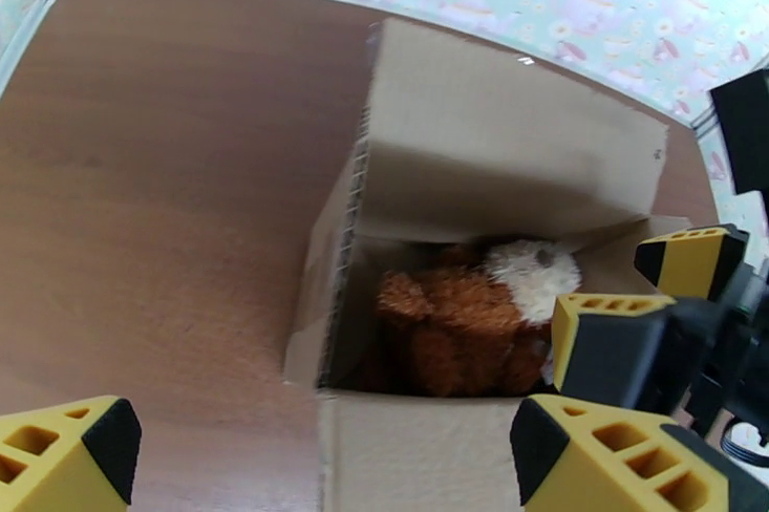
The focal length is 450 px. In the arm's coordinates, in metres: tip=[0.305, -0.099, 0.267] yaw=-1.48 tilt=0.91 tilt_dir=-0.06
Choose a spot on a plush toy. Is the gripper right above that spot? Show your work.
Plush toy: at (463, 322)
Where the gripper would land: (265, 395)
Offset right in the picture ≈ 0.127 m
Offset up in the picture ≈ 0.049 m
Picture right, in the arm's axes = (cos(yaw), sin(yaw)) = (cos(-1.48), sin(-1.48)) = (0.091, -0.996)
Picture up, in the arm's axes = (-sin(yaw), cos(yaw)) = (0.996, 0.091)
Move = offset right * picture right + offset up * picture up = 0.127 * (0.091, -0.996) + 0.049 * (0.996, 0.091) = (0.060, -0.122) m
Target = tip + move = (0.305, -0.099) + (0.060, -0.122) = (0.365, -0.221) m
Length of the move = sqrt(0.060^2 + (-0.122)^2) = 0.136 m
Lined up (within 0.02 m)? 0.136 >= 0.02, so no
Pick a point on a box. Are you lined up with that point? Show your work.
Box: at (481, 141)
Where the gripper would land: (265, 395)
Offset right in the picture ≈ 0.104 m
Offset up in the picture ≈ 0.138 m
Picture right, in the arm's axes = (cos(yaw), sin(yaw)) = (cos(-1.48), sin(-1.48)) = (0.091, -0.996)
Picture up, in the arm's axes = (-sin(yaw), cos(yaw)) = (0.996, 0.091)
Move = offset right * picture right + offset up * picture up = 0.104 * (0.091, -0.996) + 0.138 * (0.996, 0.091) = (0.147, -0.091) m
Target = tip + move = (0.305, -0.099) + (0.147, -0.091) = (0.452, -0.190) m
Length of the move = sqrt(0.147^2 + (-0.091)^2) = 0.173 m
Lined up (within 0.02 m)? 0.173 >= 0.02, so no
